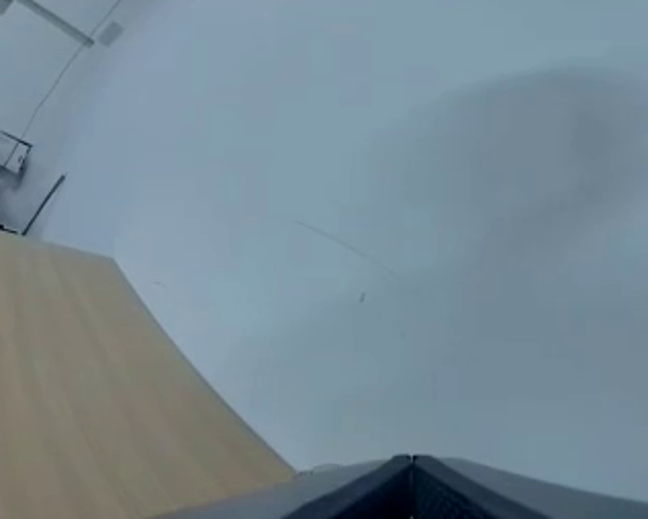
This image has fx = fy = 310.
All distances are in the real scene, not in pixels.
Question: Now find how far pixel column 458, row 211 is from pixel column 510, row 178. Tell me briefly.
Answer: Best guess: 77 mm.

Question: How far does pixel column 510, row 178 lie from the point of view of this shot? Answer in a sentence.
Answer: I'd say 332 mm.

Question: Need the closer of pixel column 550, row 295 and pixel column 221, row 64 to the camera. Answer in a sentence.
Answer: Pixel column 550, row 295 is closer.

